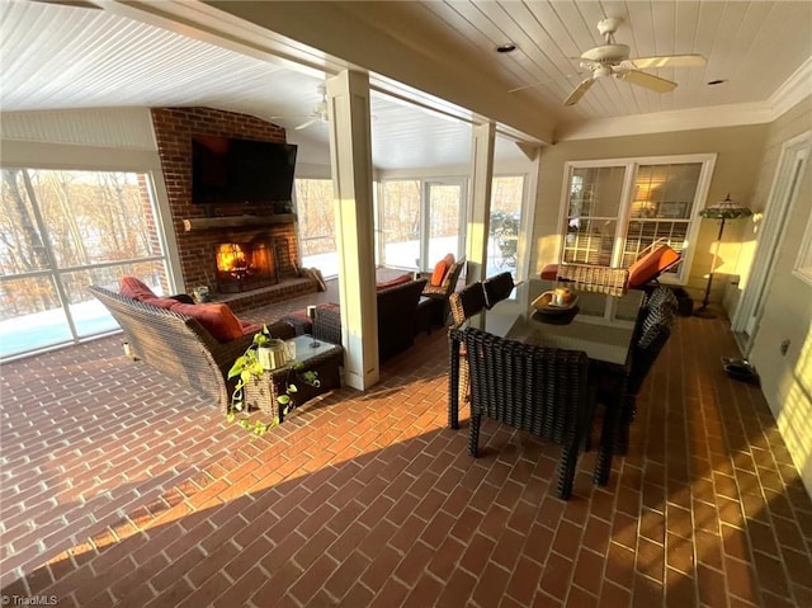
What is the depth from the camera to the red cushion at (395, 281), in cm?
354.7
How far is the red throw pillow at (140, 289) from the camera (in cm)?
282.6
